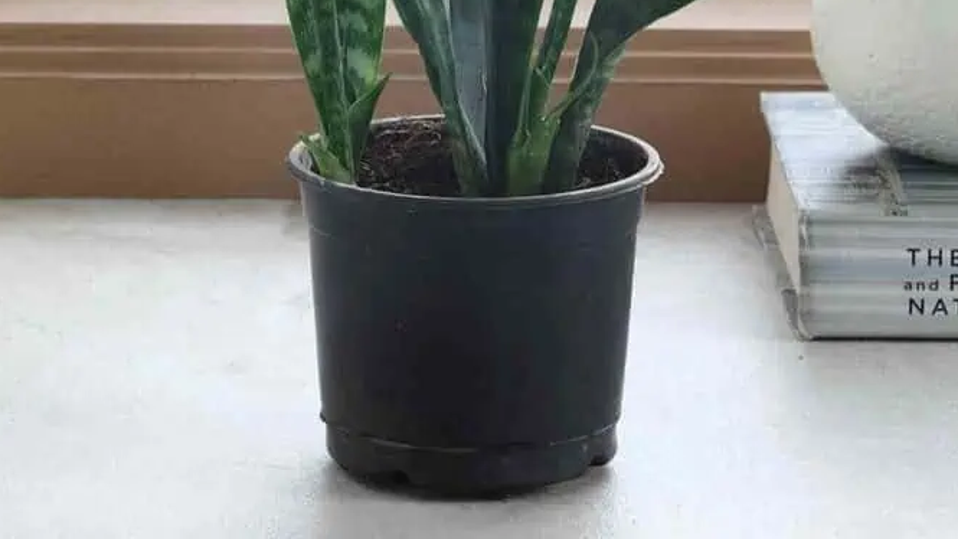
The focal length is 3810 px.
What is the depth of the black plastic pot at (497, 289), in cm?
126.1
